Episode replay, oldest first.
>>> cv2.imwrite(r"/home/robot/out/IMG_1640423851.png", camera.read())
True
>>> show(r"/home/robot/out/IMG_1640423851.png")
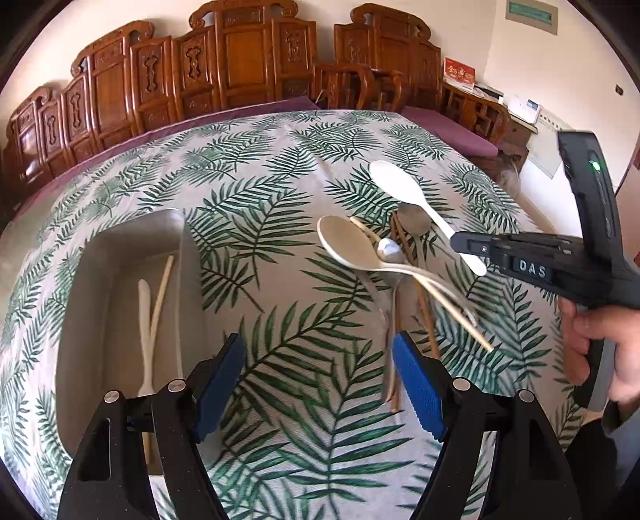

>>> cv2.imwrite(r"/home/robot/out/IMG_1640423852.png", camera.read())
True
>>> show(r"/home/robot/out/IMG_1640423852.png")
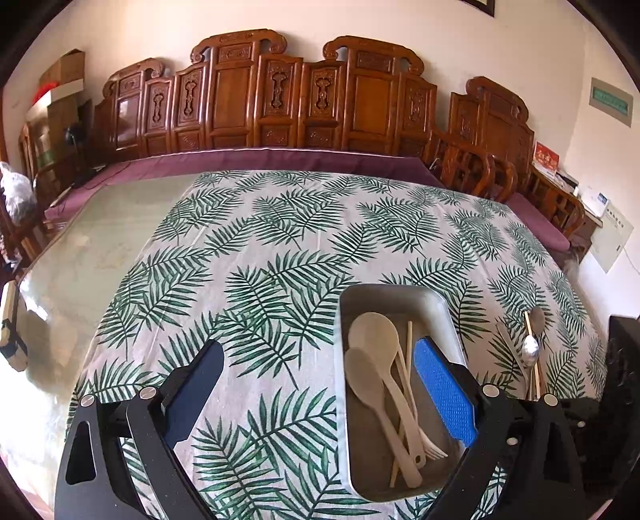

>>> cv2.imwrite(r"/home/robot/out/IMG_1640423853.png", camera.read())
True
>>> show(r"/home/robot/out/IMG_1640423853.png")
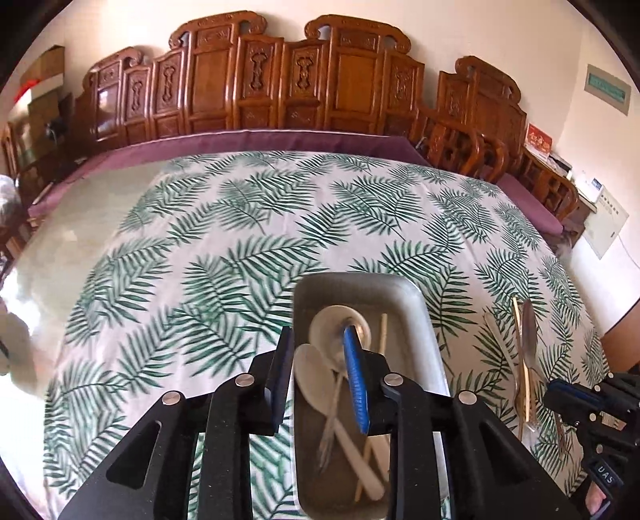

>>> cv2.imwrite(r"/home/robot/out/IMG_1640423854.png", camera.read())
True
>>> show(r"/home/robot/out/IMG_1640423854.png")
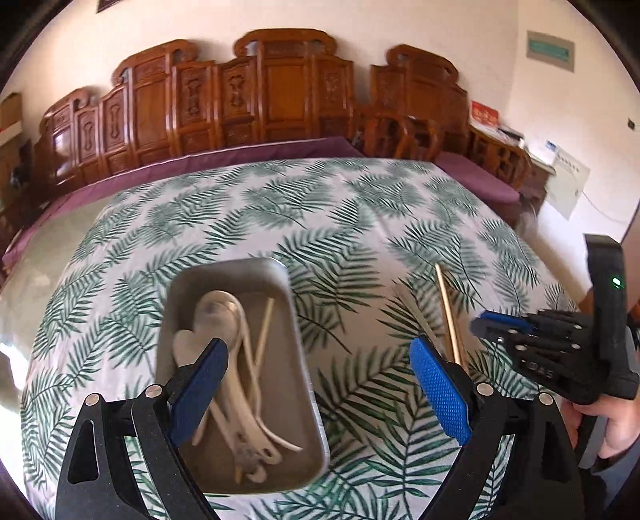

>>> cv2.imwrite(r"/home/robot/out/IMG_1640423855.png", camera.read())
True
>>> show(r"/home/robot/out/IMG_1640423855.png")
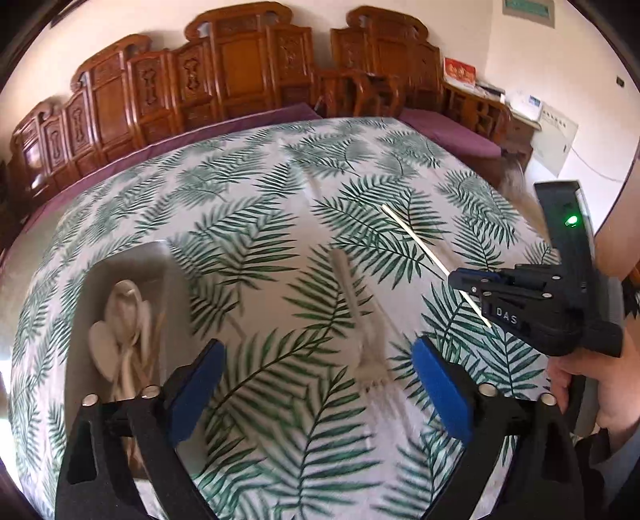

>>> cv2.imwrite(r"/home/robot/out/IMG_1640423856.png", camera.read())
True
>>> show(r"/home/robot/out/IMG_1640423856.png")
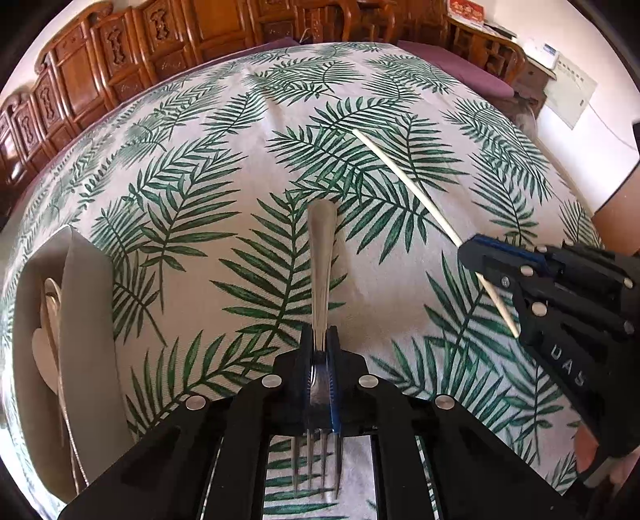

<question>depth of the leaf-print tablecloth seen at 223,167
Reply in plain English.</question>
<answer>Approximately 18.4cm.</answer>
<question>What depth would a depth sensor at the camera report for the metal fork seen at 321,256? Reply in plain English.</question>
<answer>14.7cm from the camera.</answer>
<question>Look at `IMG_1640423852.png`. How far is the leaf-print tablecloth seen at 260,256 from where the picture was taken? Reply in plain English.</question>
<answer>That's 34.8cm.</answer>
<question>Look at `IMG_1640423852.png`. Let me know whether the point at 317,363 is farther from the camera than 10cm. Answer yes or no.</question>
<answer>Yes</answer>
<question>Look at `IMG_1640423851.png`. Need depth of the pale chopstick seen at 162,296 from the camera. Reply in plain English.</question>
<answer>Looks like 18.7cm.</answer>
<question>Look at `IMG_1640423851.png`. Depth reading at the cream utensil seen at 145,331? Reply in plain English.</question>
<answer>Maybe 16.6cm.</answer>
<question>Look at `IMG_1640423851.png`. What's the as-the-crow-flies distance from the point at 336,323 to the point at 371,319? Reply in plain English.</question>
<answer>Just about 2.9cm.</answer>
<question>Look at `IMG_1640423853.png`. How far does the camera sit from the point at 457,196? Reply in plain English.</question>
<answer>It's roughly 48.8cm from the lens.</answer>
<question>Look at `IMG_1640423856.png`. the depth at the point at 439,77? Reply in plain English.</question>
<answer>Roughly 28.3cm from the viewpoint.</answer>
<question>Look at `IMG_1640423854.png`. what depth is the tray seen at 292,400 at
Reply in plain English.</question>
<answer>That's 19.2cm.</answer>
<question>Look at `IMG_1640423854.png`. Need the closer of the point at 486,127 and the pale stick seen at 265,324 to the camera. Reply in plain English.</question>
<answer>Closer: the pale stick seen at 265,324</answer>
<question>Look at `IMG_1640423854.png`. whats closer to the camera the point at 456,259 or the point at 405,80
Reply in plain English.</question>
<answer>Looks like the point at 456,259.</answer>
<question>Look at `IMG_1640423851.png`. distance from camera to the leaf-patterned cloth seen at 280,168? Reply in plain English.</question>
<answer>Looks like 32.7cm.</answer>
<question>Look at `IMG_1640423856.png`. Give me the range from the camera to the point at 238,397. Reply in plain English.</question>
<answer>7.0cm.</answer>
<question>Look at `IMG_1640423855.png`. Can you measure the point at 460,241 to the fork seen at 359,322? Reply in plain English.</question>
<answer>Best guess: 17.9cm.</answer>
